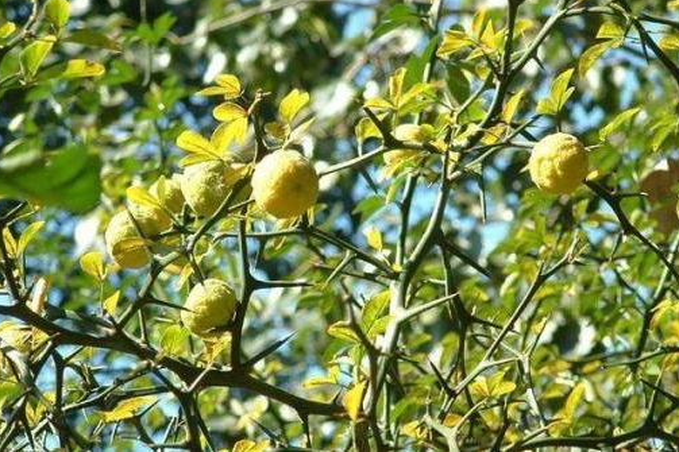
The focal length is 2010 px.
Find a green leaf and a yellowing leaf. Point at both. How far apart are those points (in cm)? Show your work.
Green leaf: pixel (73, 70), depth ≈ 128.3 cm
Yellowing leaf: pixel (127, 409), depth ≈ 126.4 cm
Difference across the image ≈ 21.8 cm
Depth difference = 128.3 - 126.4 = 1.9 cm
Total distance = √(difference across the image² + depth difference²) = √(21.8² + 1.9²) = 21.9 cm
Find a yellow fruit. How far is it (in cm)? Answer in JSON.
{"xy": [285, 184], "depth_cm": 116.0}
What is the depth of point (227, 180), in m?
1.21
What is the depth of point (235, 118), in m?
1.23
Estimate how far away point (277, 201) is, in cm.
117.0
